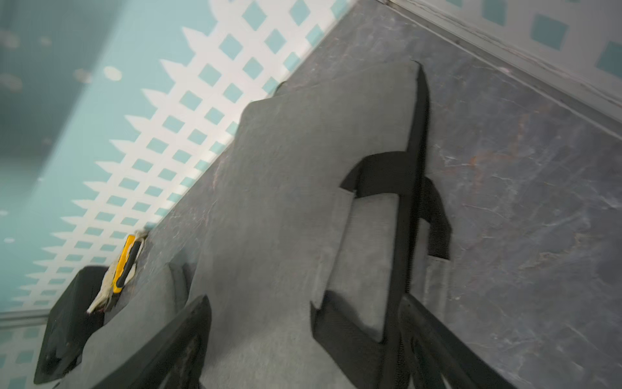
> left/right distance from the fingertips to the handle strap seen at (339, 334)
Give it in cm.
right 3.0 centimeters
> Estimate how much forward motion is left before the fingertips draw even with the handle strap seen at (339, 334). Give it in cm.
6.0 centimeters
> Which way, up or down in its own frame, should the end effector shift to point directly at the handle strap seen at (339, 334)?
down
